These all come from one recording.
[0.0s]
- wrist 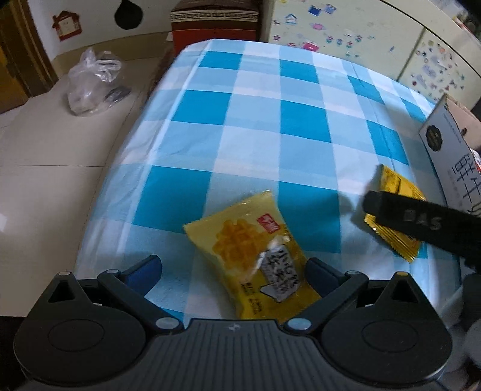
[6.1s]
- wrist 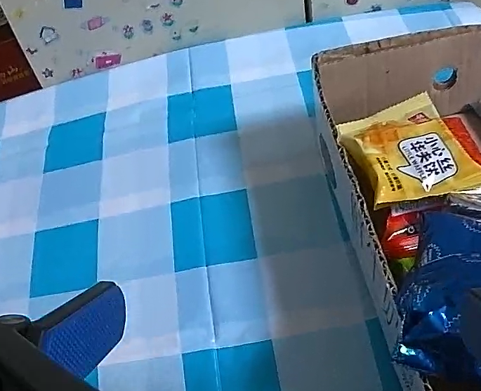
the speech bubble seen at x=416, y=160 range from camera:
28 cm
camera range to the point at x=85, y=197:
39 cm
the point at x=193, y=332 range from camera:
31 cm
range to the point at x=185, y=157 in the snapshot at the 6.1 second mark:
39 cm
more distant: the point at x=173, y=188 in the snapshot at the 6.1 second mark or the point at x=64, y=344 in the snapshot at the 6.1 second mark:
the point at x=173, y=188 in the snapshot at the 6.1 second mark
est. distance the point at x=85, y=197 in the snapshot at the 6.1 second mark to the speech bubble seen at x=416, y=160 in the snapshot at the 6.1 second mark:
24 cm
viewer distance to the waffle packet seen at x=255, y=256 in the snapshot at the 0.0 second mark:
14 cm
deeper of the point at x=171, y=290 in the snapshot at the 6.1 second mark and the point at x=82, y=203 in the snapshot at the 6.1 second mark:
the point at x=82, y=203 in the snapshot at the 6.1 second mark
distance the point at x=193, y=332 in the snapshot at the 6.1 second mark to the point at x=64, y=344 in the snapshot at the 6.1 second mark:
20 cm
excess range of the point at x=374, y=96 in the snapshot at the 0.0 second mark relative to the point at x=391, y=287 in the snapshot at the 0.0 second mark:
18 cm
